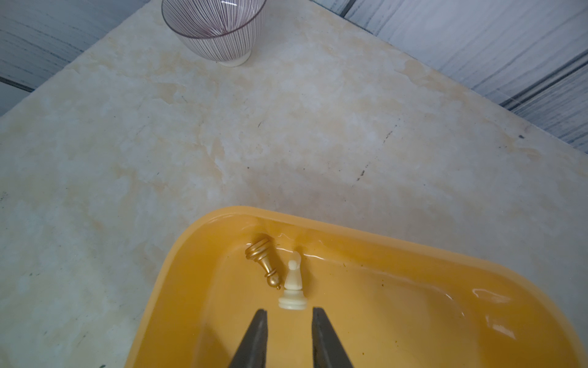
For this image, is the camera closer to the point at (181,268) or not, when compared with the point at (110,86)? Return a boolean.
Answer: true
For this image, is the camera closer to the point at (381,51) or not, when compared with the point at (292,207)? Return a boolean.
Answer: false
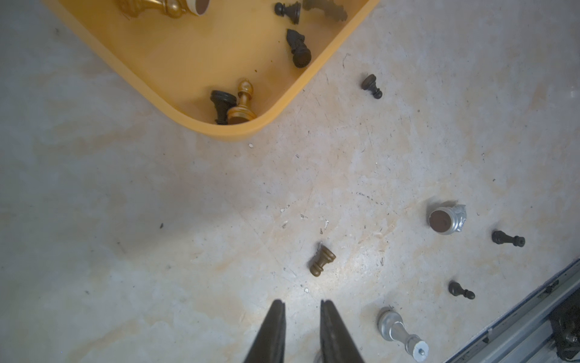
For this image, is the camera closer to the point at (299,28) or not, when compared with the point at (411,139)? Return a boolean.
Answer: true
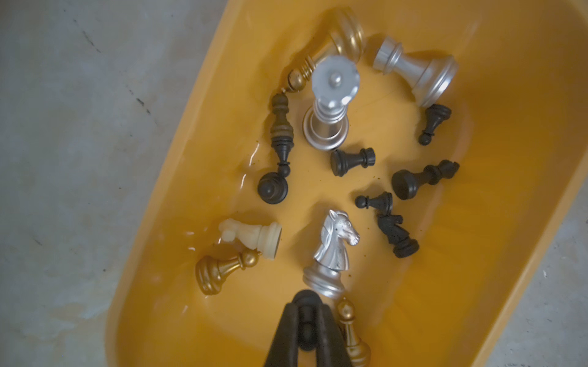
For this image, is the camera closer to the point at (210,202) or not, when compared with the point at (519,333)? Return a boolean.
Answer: true
